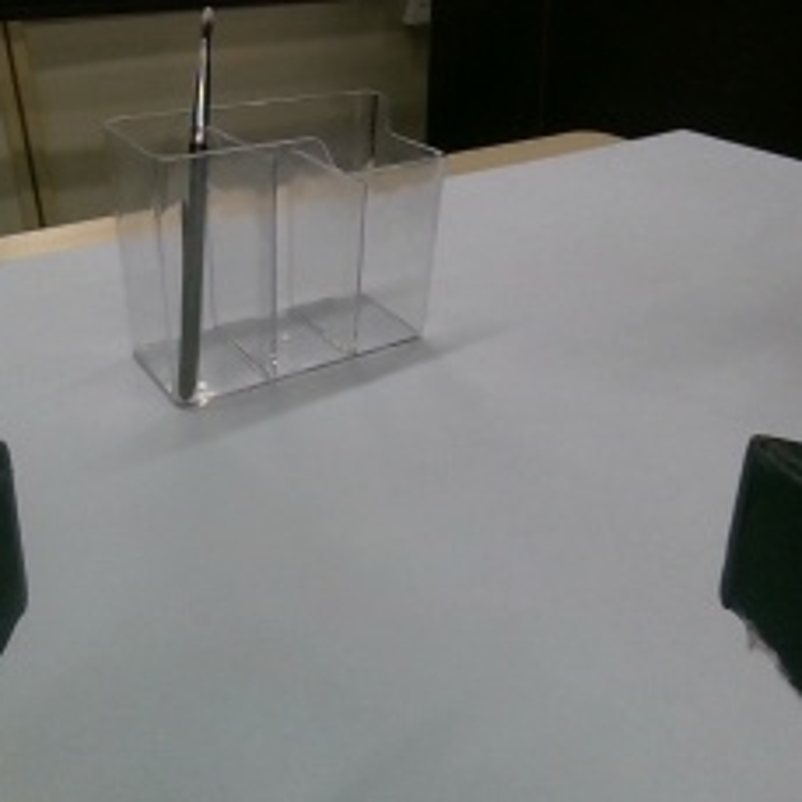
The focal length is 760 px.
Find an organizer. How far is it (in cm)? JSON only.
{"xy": [299, 204], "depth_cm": 28.5}
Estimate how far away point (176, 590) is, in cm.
23.1
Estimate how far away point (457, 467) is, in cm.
28.2
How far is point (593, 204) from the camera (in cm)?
52.1
